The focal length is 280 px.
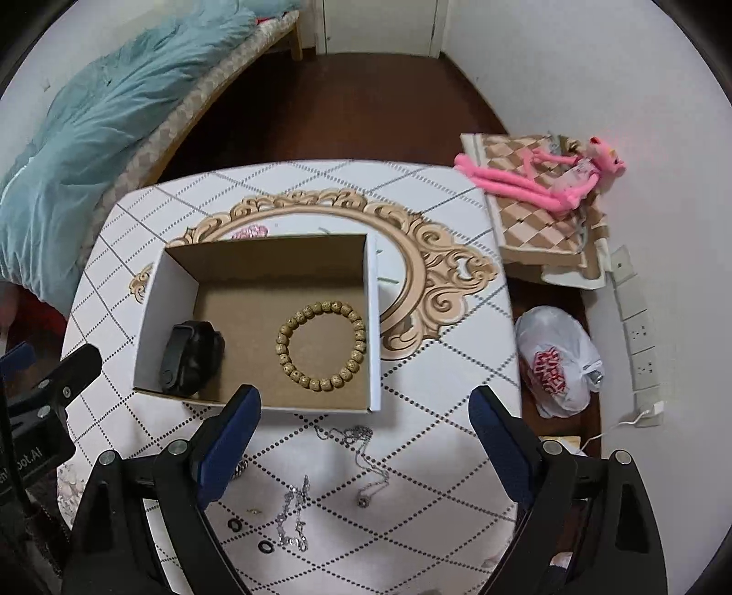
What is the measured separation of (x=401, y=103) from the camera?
44.44 inches

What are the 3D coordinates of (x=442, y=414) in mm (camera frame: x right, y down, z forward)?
(64, 86, 216)

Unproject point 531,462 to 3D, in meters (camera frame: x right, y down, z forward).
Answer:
(0.047, 0.043, 0.061)

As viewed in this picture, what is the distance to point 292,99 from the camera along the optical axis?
114.7cm

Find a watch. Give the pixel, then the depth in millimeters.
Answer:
(192, 350), 189 millimeters

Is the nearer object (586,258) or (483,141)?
(586,258)

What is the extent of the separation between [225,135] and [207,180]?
106.3cm

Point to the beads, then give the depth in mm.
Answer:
(320, 346), 233 mm

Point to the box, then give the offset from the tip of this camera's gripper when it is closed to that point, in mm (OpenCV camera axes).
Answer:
(372, 320), offset (4, -31, 40)

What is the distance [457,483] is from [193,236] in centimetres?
36.9

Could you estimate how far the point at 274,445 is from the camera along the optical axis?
0.205m

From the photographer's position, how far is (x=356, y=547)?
0.173 m

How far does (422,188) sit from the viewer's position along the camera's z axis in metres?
0.303

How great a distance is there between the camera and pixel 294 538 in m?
0.174

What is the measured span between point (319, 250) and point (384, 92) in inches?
58.84

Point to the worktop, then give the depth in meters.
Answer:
(435, 402), 0.220 meters

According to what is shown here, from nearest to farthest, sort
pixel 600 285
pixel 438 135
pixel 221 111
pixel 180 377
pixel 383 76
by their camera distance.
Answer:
pixel 180 377 → pixel 600 285 → pixel 438 135 → pixel 221 111 → pixel 383 76

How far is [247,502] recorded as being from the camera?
0.184 m

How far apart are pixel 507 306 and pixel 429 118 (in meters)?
1.241

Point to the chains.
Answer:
(361,452)

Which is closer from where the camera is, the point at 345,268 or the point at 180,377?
the point at 180,377

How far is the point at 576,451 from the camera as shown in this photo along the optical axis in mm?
461
